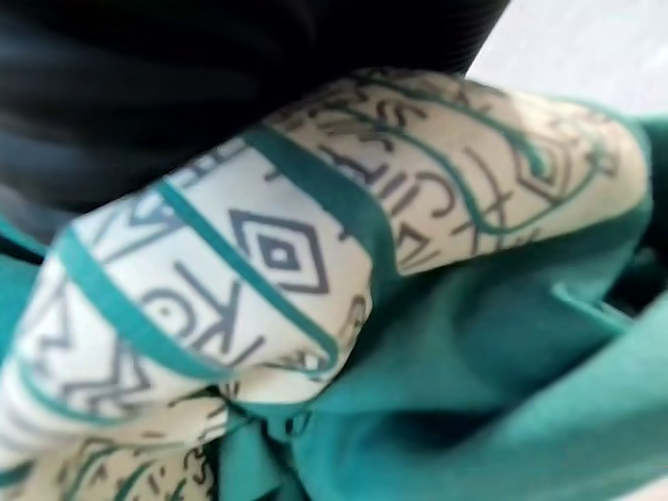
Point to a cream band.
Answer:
(240, 271)

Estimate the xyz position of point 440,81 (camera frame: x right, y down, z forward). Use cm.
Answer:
(2.8, -4.2, 7.6)

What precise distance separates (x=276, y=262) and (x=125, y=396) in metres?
0.039

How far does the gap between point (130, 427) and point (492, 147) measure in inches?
3.96

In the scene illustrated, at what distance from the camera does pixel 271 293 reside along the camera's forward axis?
0.063 m

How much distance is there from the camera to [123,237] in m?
0.062

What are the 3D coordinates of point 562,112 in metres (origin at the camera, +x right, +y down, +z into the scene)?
(0.053, -0.033, 0.071)

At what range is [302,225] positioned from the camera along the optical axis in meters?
0.063

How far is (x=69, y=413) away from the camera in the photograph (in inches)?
2.55

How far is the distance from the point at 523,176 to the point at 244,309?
6.6cm

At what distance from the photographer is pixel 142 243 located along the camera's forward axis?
0.062 metres

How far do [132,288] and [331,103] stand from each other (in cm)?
5.5

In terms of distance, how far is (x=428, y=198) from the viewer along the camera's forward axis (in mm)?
67

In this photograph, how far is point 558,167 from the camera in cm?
7.3

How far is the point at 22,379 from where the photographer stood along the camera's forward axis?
0.062 m
